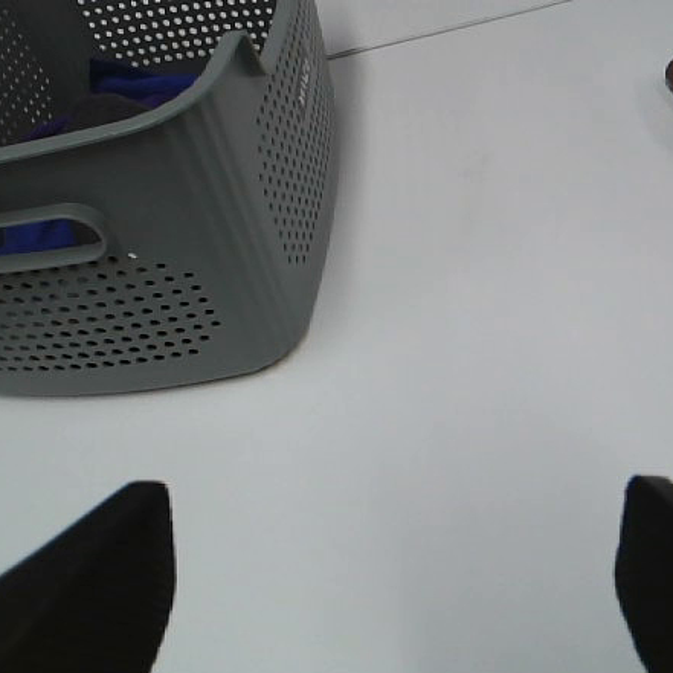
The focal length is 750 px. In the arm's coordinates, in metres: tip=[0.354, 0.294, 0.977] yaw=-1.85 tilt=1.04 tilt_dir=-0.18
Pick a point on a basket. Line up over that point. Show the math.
Basket: pixel (170, 289)
Spot straight below the gripper: below the picture
Error right in the picture ~ -0.137 m
Error up in the picture ~ 0.205 m
Picture right, in the arm's axes = (cos(yaw), sin(yaw)) = (cos(-1.85), sin(-1.85)) = (-0.276, -0.961)
Picture up, in the arm's axes = (-sin(yaw), cos(yaw)) = (0.961, -0.276)
Move = error right * picture right + error up * picture up = -0.137 * (-0.276, -0.961) + 0.205 * (0.961, -0.276) = (0.235, 0.075) m
Goal = tip + move = (0.354, 0.294) + (0.235, 0.075) = (0.589, 0.369) m
Distance to move = sqrt(0.235**2 + 0.075**2) = 0.247 m
Lined up before the move (within 0.02 m)? 0.247 >= 0.02, so no
